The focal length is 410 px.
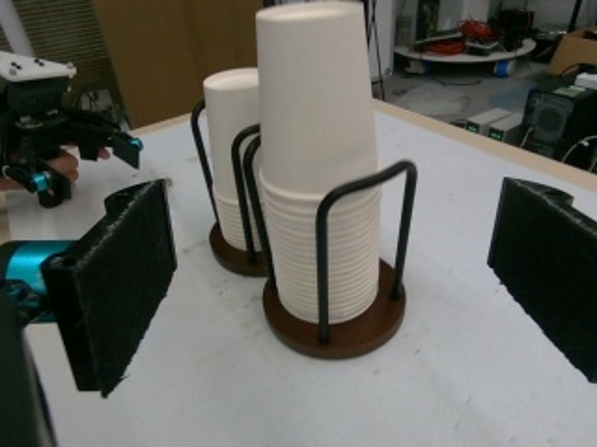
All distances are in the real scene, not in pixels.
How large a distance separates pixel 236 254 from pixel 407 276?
145 mm

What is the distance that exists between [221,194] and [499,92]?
105.28 inches

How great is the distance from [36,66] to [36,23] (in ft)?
7.286

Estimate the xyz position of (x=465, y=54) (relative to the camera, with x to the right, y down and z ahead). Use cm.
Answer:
(106.2, -107.6, 256.4)

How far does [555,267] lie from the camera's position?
0.279ft

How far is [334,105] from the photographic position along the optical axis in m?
0.197

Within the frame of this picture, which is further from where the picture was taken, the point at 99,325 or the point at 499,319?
the point at 499,319

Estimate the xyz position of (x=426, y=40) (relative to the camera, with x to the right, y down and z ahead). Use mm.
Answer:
(882, -1272, 2788)

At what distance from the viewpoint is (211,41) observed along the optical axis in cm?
194.5

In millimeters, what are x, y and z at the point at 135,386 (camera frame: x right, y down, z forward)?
(-108, 108, 267)

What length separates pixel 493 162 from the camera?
0.465m

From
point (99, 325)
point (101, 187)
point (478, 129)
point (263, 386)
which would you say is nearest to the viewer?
point (99, 325)

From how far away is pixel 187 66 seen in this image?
194.1 cm

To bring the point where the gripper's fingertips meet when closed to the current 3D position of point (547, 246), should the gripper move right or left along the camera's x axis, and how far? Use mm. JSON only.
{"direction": "right", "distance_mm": 45}

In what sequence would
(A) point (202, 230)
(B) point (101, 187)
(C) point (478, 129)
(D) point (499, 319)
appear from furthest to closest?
(C) point (478, 129) → (B) point (101, 187) → (A) point (202, 230) → (D) point (499, 319)

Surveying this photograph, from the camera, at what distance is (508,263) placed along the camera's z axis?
0.335 ft

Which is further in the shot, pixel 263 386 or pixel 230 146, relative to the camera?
pixel 230 146

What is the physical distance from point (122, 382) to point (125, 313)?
22.4 cm

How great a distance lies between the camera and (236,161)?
0.938 ft

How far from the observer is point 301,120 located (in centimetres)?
20.1

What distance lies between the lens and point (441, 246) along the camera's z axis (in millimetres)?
357

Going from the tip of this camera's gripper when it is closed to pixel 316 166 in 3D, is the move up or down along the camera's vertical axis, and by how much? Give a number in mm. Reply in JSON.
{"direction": "up", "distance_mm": 36}

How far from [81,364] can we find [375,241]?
0.211m

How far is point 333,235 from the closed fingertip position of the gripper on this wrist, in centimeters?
12.4

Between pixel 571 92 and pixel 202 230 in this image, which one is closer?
pixel 202 230

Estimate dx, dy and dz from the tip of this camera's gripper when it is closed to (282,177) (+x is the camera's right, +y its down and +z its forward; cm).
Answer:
(-1.8, -3.2, 11.2)
